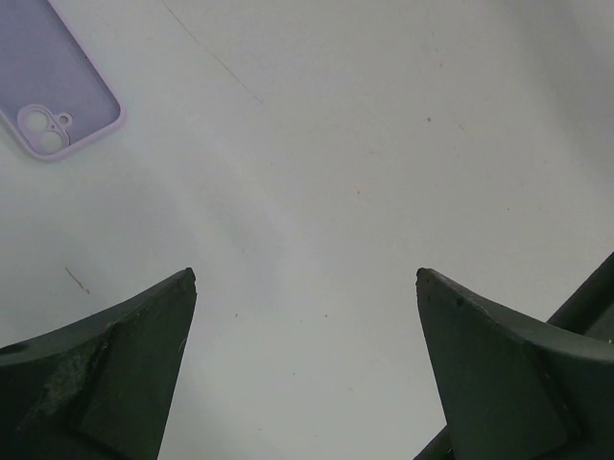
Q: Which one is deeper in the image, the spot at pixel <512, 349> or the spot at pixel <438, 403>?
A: the spot at pixel <438, 403>
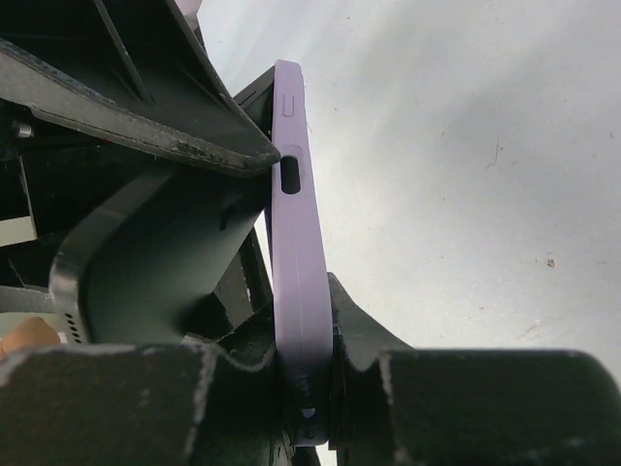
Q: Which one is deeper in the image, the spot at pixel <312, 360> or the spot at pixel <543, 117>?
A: the spot at pixel <543, 117>
